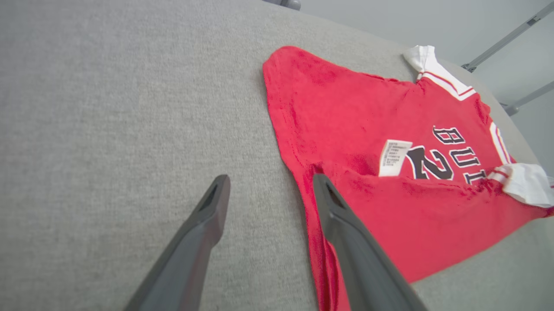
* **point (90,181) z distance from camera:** 11.9 centimetres
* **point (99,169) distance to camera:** 12.4 centimetres
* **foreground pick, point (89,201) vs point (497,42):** Point (89,201)
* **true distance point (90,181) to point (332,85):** 21.8 centimetres
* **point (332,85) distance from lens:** 22.9 centimetres
